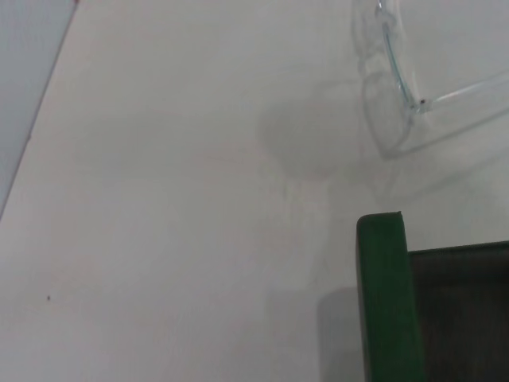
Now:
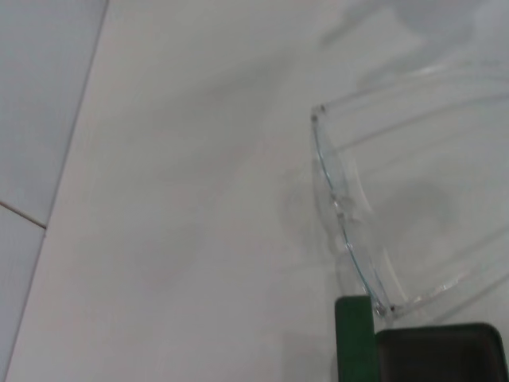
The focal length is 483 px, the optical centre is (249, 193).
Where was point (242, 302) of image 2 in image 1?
[267, 77]
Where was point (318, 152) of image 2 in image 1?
out of view
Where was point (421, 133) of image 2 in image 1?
out of view
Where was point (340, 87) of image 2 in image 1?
out of view
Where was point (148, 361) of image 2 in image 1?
[172, 123]
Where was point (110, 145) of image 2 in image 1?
out of view
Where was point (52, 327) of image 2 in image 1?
[77, 93]
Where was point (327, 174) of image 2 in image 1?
out of view
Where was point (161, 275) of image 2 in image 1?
[188, 53]
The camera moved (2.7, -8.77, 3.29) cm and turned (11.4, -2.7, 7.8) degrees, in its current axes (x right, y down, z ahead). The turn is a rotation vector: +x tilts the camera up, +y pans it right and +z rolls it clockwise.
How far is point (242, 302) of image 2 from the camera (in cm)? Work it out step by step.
Match in image 1: (267, 77)
Lens distortion: small
Corrected for the turn = (267, 77) rotated by (-11.4, 2.7, -7.8) degrees = (280, 172)
Shift in y = 172 − 302 = -130 px
Pixels from centre = 172 − 193 = -21 px
Depth = (focal length × move down − pixels from centre × move ahead) / shift = (483 × (-8.77) − (-21) × 3.29) / (-130) = (-4235.91 − (-69.09)) / (-130) = -4166.82 / (-130) = 32.1 cm
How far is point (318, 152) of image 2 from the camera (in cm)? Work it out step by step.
Match in image 1: out of view, so can't triangulate
Estimated depth ≈ 35.0 cm
